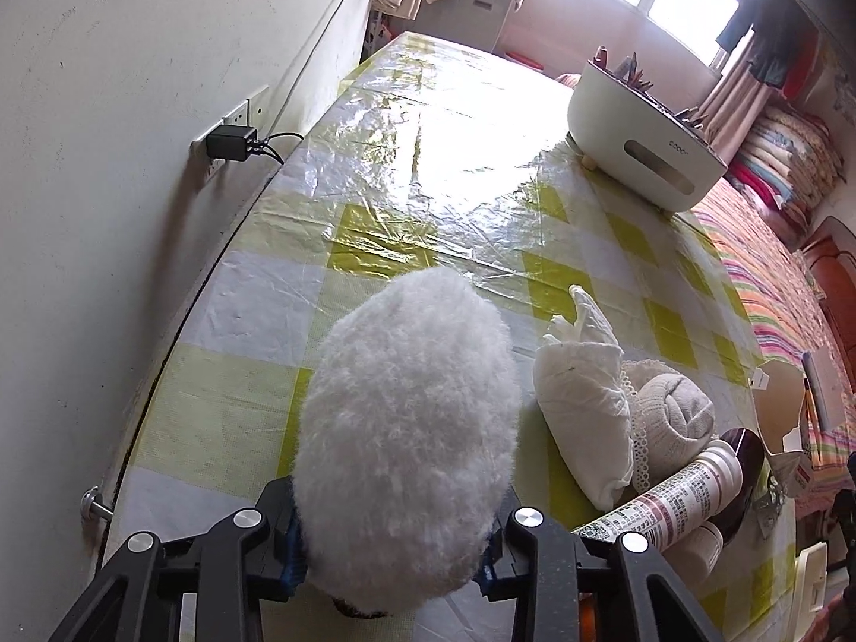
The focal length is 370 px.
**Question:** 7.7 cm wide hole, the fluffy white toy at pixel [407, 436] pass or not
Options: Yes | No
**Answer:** Yes

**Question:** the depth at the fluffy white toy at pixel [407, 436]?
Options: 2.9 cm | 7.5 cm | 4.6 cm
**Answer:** 7.5 cm

